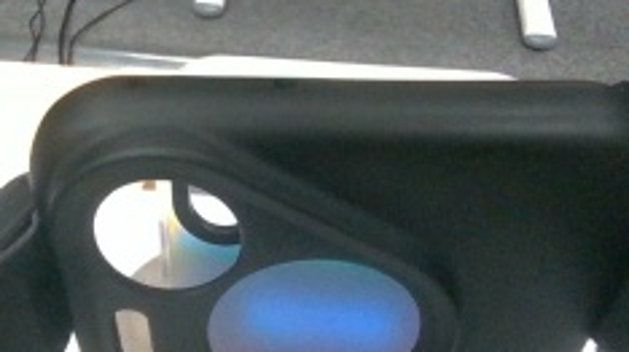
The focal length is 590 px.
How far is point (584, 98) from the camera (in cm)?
6.9
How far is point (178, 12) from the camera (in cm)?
138.2
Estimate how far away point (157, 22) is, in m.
1.359
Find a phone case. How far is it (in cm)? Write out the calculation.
Position in the image: (342, 286)
Opposite edges: (65, 282), (616, 282)
Size in pixels = 616 − 65 = 551 px
Physical size ≈ 7.3 cm
Distance = focal length × physical size ÷ size in pixels = 590 × 7.3 ÷ 551 = 7.8 cm
